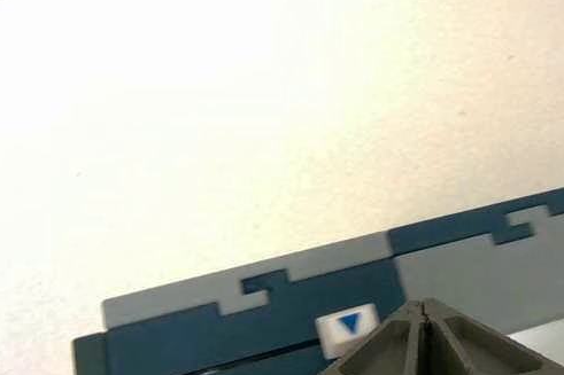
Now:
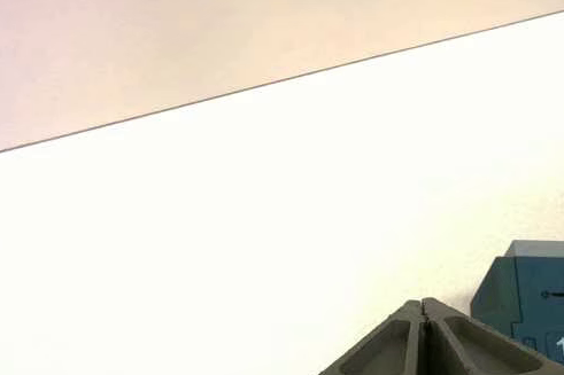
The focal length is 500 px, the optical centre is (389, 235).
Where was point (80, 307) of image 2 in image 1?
out of view
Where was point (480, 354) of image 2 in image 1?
on the gripper
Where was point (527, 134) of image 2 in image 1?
[231, 72]
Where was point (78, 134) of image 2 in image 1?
out of view
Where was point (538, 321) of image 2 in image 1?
out of view
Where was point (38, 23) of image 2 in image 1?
out of view
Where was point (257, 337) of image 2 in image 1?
out of view
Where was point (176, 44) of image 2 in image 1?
out of view
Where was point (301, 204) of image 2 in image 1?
out of view
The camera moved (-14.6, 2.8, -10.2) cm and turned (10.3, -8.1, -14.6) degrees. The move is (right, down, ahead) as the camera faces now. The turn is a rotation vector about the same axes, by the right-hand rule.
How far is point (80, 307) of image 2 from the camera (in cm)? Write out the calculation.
In image 1: out of view, so can't triangulate
Depth ≈ 33.2 cm
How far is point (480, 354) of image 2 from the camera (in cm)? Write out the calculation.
In image 1: it moves with the camera, so can't triangulate
Depth ≈ 9.7 cm
